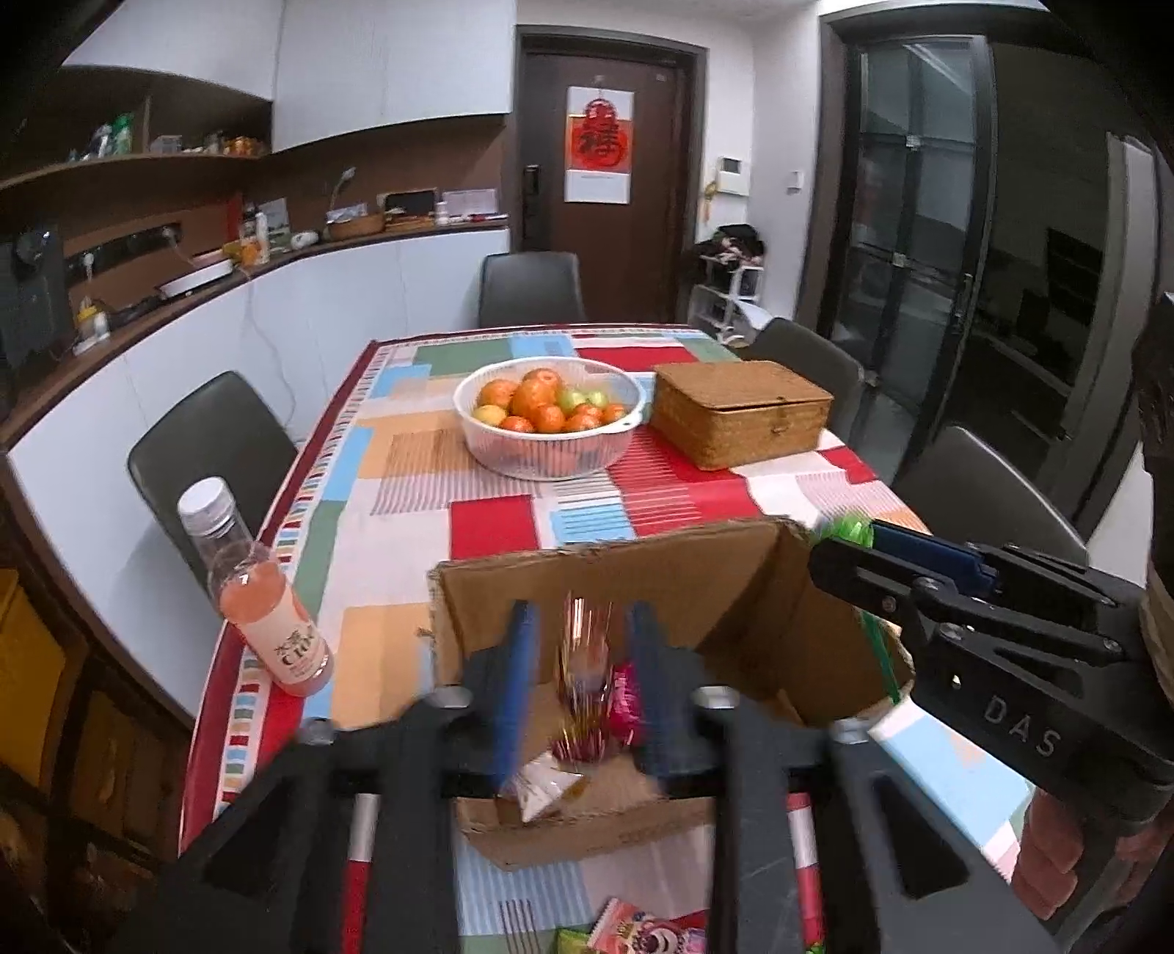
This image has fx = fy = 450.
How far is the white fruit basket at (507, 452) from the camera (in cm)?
55.7
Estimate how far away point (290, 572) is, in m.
0.41
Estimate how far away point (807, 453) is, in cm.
64.6
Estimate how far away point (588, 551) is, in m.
0.26
